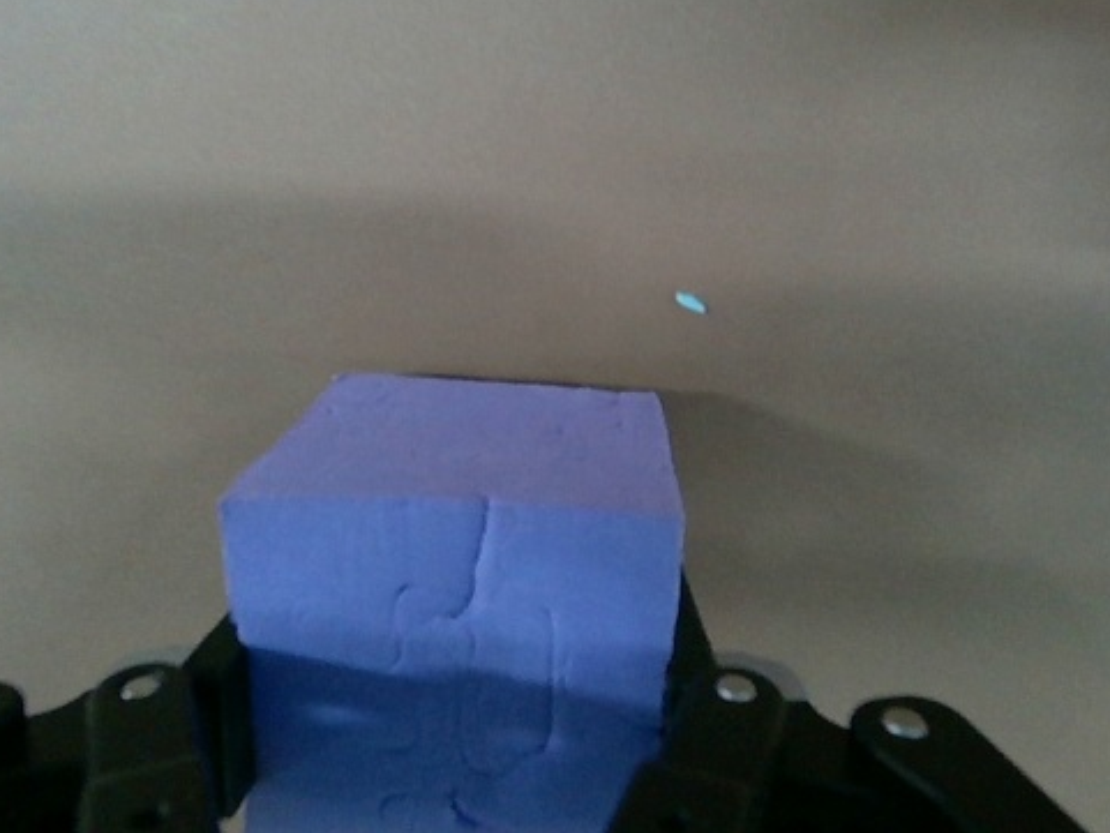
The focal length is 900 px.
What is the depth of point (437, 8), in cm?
16.8
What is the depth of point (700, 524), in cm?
19.0
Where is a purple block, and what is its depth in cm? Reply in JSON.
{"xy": [455, 552], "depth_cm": 11.9}
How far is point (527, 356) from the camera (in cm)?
18.3
